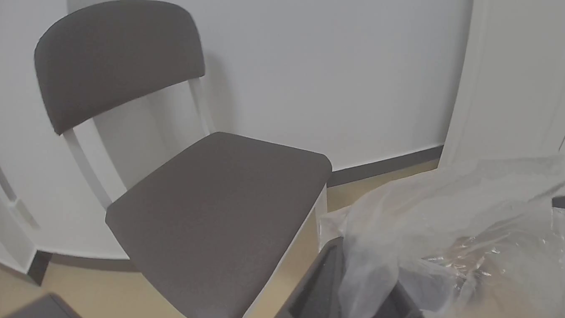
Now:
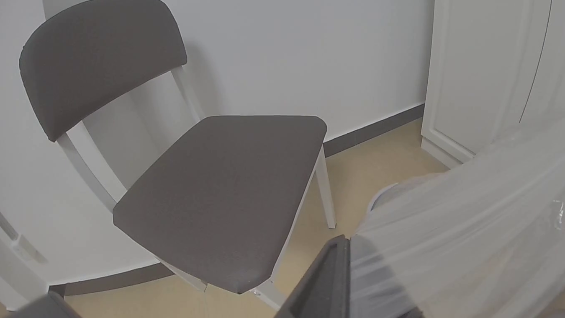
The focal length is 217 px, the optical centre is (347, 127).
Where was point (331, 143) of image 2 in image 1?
[338, 173]
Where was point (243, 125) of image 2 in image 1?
[248, 149]
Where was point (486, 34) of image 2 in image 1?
[515, 86]
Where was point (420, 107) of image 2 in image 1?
[439, 148]
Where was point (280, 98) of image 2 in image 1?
[294, 122]
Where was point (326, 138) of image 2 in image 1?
[333, 170]
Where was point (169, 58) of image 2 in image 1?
[185, 69]
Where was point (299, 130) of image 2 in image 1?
[302, 165]
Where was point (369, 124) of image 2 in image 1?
[382, 159]
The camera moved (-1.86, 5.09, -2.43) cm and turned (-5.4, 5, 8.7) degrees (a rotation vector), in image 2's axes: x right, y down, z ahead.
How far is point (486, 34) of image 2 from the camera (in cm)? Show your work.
In image 1: (515, 86)
Lens distortion: too large to triangulate
Depth by eye ≈ 56.9 cm
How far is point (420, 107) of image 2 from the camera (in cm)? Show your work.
In image 1: (439, 148)
Lens distortion: small
With the camera's turn undone = (439, 148) rotated by (5.4, -5, -8.7) degrees = (418, 115)
Parallax in y = 115 − 107 = 8 px, too small to triangulate
Depth by eye ≈ 125.6 cm
